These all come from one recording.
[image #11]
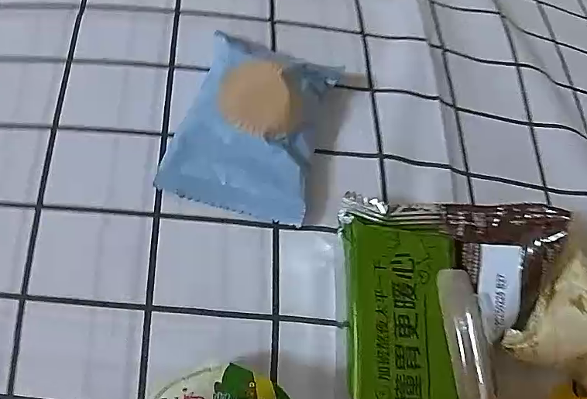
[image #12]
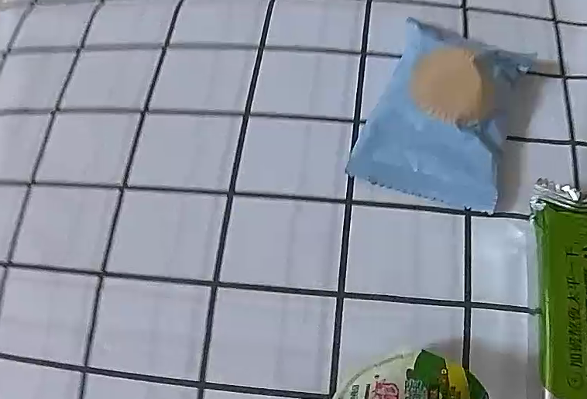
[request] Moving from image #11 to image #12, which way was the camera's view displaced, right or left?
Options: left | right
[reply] left
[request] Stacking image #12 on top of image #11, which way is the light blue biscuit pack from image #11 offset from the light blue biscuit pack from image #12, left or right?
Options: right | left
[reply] left
